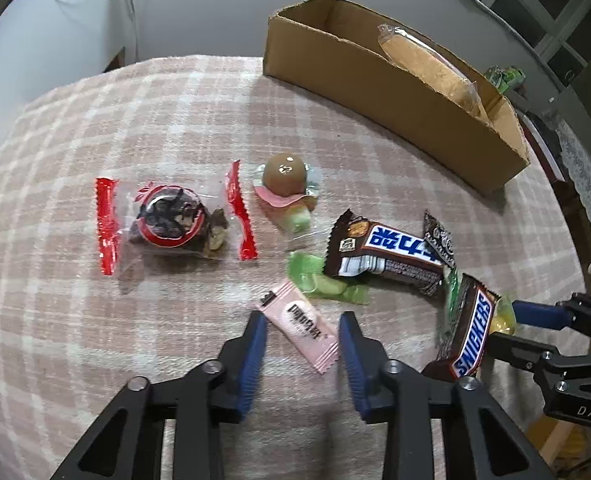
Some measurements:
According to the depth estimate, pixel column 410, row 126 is 18.5 cm from the camera.
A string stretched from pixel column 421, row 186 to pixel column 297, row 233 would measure 11.3 cm.
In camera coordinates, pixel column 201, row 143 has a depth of 15.9 cm.
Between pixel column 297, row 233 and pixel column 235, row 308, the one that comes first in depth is pixel column 235, row 308.
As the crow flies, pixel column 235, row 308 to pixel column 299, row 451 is 8.3 cm.
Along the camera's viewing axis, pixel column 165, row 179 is 14.4 cm out.
